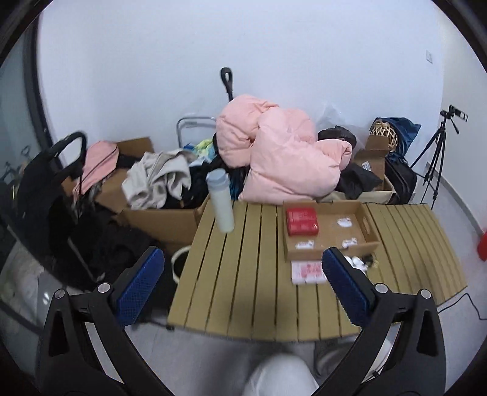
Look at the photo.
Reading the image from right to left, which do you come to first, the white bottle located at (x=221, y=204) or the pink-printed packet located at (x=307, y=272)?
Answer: the pink-printed packet
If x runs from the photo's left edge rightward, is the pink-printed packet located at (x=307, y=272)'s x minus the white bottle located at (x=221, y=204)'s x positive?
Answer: yes
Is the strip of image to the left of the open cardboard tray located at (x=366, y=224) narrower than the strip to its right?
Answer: no
